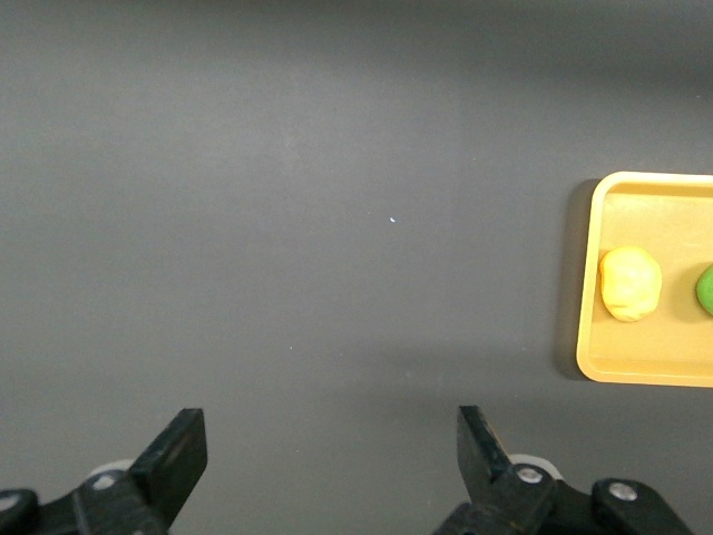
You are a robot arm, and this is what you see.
Prompt: Please estimate how far the potato located at <630, 284> lies from the tray located at <652, 366>.
(1) 13 cm
(2) 8 cm
(3) 23 cm
(4) 4 cm
Response: 1

Prompt: the potato located at <630, 284> or pixel <259, 517> nearer to camera
(1) the potato located at <630, 284>
(2) pixel <259, 517>
Response: 1

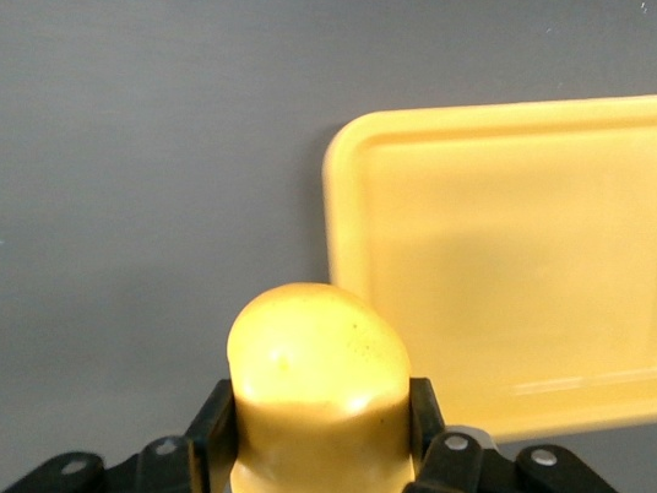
Prompt: Please estimate how far the potato located at <315, 355> lies from pixel <433, 467>.
(1) 7 cm
(2) 5 cm
Response: 2

Prompt: the potato located at <315, 355> or pixel <109, 465> nearer to camera
(1) pixel <109, 465>
(2) the potato located at <315, 355>
Response: 2

